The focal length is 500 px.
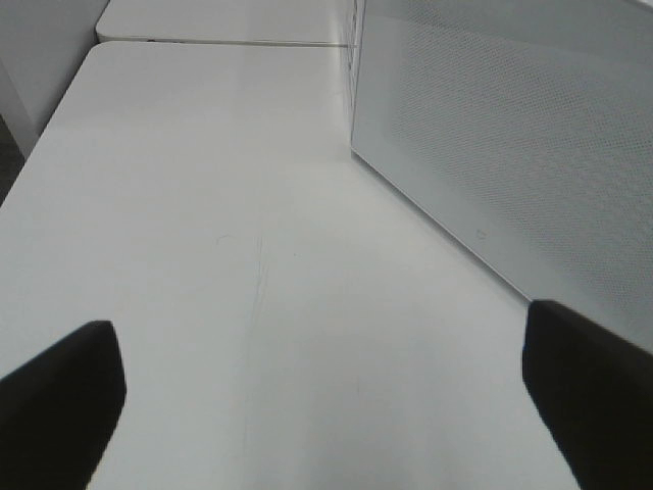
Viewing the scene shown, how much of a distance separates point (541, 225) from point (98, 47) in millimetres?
605

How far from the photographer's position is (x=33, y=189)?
502 millimetres

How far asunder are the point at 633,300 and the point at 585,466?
0.930 feet

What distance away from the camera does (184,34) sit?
713 millimetres

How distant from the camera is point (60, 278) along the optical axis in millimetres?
431

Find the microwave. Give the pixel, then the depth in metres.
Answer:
(511, 153), 0.368 metres

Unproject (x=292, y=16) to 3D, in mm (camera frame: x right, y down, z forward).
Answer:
(-48, -308, 758)

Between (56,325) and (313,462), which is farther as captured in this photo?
(56,325)

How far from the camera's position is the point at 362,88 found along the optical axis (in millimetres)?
480

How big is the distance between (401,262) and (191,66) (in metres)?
0.397

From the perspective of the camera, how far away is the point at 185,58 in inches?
26.40

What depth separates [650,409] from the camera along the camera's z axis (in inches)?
3.17

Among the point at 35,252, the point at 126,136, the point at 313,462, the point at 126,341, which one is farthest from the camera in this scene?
the point at 126,136

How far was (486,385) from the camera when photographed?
0.377 meters

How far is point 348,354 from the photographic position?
390 millimetres

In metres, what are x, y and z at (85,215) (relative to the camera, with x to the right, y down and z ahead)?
(-0.226, -0.006, 0.479)

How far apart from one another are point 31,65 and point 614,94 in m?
0.562

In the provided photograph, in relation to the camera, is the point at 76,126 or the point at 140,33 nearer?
the point at 76,126
